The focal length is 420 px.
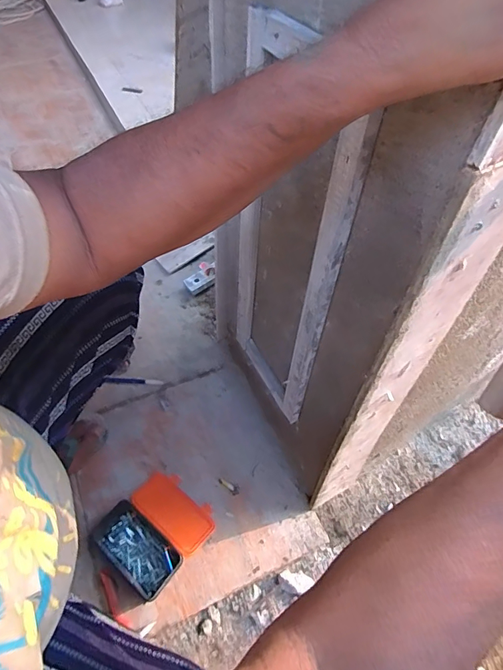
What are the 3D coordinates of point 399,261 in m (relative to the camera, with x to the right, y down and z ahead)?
(0.128, -0.065, 0.364)

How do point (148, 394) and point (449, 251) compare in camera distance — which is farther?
point (148, 394)

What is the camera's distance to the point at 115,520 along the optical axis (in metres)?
0.724

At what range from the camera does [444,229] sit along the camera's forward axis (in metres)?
0.294

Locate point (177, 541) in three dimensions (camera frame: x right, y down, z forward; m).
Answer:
(-0.120, 0.332, 0.691)

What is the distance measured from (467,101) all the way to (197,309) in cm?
82.0

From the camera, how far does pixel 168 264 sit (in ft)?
3.592

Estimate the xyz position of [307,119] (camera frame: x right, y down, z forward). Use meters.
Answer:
(0.029, -0.113, 0.214)

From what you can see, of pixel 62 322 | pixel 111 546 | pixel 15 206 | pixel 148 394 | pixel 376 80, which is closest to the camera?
pixel 376 80

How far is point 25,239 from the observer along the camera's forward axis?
0.255 m

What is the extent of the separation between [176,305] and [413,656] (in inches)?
34.34

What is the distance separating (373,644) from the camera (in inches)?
10.00

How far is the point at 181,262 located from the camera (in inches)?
43.26

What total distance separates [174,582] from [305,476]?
283 millimetres

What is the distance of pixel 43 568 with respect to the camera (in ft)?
1.203

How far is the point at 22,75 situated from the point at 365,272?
7.333ft

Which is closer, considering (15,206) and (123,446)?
(15,206)

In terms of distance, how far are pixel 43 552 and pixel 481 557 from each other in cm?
33.8

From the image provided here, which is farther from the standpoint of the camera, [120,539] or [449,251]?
[120,539]

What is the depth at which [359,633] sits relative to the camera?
26.0 cm

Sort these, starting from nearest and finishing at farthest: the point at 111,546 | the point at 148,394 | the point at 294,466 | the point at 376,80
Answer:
the point at 376,80
the point at 111,546
the point at 294,466
the point at 148,394

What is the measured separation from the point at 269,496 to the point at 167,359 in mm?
361

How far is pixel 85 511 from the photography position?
2.426 feet
